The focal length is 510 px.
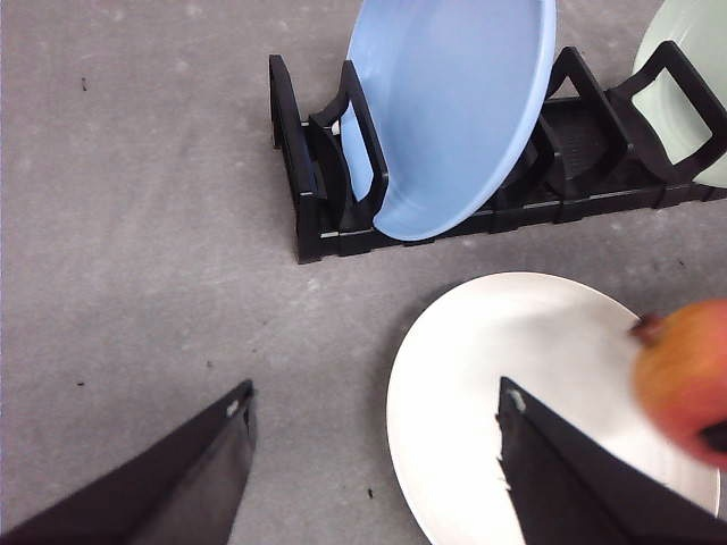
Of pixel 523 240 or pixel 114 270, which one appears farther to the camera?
pixel 523 240

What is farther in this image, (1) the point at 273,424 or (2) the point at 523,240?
(2) the point at 523,240

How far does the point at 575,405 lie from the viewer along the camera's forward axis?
34.2 centimetres

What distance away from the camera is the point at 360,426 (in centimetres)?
32.0

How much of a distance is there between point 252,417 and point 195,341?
0.23 m

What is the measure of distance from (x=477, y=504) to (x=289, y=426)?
120 millimetres

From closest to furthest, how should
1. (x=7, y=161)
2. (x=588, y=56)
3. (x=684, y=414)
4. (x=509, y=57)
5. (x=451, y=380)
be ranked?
1. (x=684, y=414)
2. (x=509, y=57)
3. (x=451, y=380)
4. (x=7, y=161)
5. (x=588, y=56)

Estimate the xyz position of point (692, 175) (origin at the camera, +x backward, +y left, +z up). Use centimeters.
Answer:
(-41.7, -25.2, 7.8)

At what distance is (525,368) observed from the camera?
0.35 m

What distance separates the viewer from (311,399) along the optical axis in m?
0.32

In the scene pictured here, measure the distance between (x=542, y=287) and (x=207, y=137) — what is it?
0.28 metres

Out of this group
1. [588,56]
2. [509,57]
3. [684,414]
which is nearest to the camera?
[684,414]

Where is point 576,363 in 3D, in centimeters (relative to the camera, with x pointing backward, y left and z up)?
(-35.9, -13.7, -6.4)

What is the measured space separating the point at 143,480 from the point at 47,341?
0.29 metres

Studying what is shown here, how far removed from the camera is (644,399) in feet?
0.89

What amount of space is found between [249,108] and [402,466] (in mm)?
309

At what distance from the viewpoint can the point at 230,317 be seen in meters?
0.34

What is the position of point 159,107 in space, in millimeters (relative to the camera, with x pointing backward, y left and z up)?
(-420, 177, 133)

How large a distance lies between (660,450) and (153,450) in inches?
12.88

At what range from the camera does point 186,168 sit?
1.295 feet

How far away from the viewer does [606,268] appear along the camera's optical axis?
403 millimetres

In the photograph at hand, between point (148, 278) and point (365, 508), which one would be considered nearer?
point (365, 508)

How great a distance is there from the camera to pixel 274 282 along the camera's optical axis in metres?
0.36
